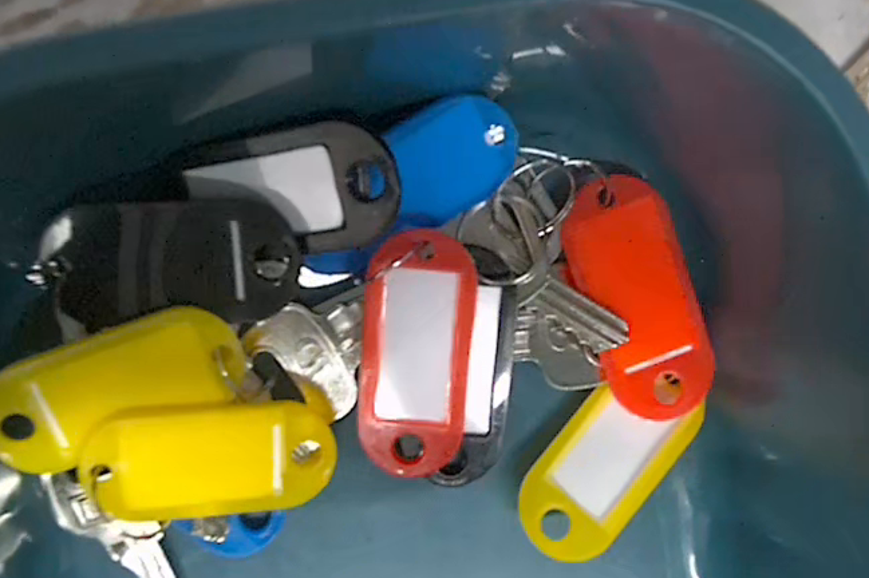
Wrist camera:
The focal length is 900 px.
Hauling the red tag near 616,234 over to the dark-tagged key near 214,252, which side of the red tag near 616,234 is the leading side, left or right?
(1) left
(2) right

1

From the viewpoint of someone facing the lens, which side is the red tag near 616,234 on when compared to the dark-tagged key near 214,252, right or left?
(1) right
(2) left

2

